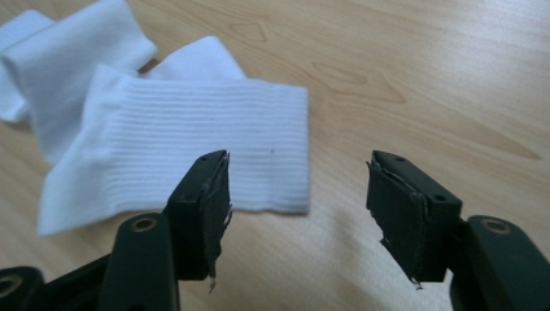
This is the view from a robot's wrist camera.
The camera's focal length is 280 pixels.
checking depth order, the spot at x=247, y=230 or the spot at x=71, y=283 nearer the camera? Format: JSON Answer: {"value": "spot at x=71, y=283"}
please estimate depth for the spot at x=523, y=205
(Unit: inches) Format: JSON Answer: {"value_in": 5.4}
Can you measure the spot at x=71, y=196 to the spot at x=247, y=230? (Unit: inches) Format: JSON Answer: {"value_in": 3.3}
What is the direct line distance between the spot at x=228, y=80 and the spot at x=523, y=205? (Unit: inches) Format: JSON Answer: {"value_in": 6.6}
Need the farther of the spot at x=228, y=80 and the spot at x=71, y=196 from the camera. Format: JSON Answer: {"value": "spot at x=228, y=80"}
What's the distance from my viewpoint to the spot at x=127, y=127? (Unit: inches) Format: JSON Answer: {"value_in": 5.9}
What's the z-distance of the spot at x=152, y=174 from the camera? (Unit: inches) Format: JSON Answer: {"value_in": 5.9}
